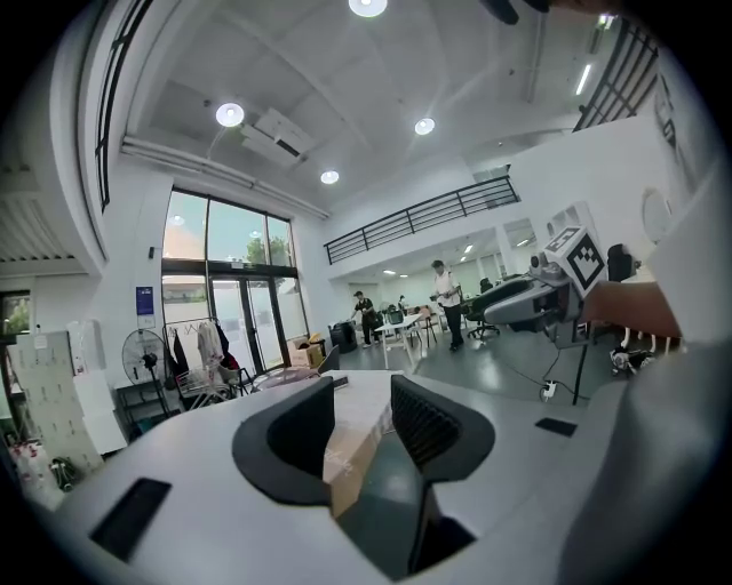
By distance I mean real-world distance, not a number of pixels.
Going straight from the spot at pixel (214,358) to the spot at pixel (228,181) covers 4.0m.
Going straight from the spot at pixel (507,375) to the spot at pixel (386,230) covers 4.7m.
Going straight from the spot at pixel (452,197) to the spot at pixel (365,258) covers 3.2m.
